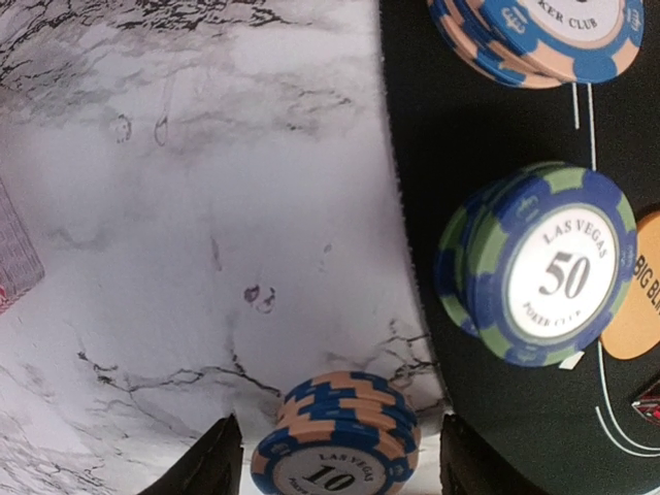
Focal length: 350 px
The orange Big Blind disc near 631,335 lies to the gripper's right.
